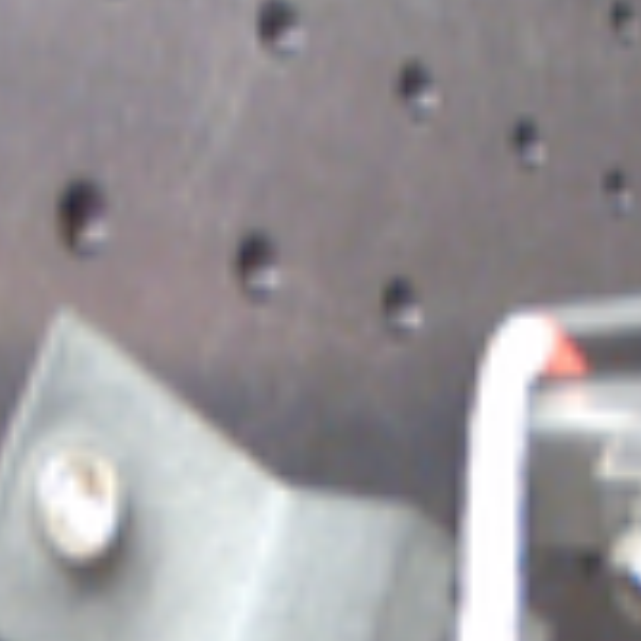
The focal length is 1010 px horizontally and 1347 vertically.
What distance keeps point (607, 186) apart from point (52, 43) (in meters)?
0.105

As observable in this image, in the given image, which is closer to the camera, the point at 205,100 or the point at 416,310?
the point at 205,100

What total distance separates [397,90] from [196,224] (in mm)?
42

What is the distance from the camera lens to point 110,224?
0.114 m

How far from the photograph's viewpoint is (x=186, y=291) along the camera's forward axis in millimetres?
120

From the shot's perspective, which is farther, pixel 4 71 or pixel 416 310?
pixel 416 310

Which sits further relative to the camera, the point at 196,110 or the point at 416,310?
the point at 416,310

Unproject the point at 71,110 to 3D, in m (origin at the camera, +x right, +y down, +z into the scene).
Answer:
(-0.028, -0.018, 0.111)

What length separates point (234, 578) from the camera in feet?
0.391

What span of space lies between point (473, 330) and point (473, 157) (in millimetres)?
19

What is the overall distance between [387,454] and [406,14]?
0.155 ft

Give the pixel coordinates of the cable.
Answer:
[483,617]

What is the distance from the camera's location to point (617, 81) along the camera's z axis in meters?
0.172

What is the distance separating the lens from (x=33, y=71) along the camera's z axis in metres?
0.109

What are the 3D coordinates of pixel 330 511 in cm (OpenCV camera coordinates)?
(0.1, 1.7, 11.5)

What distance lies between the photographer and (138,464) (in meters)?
0.112

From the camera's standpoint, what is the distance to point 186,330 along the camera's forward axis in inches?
4.70

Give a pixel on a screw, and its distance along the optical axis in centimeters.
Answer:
[81, 511], 10.4 centimeters

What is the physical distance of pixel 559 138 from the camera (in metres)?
0.162

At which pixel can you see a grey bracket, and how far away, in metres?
(224, 617), 0.118 metres
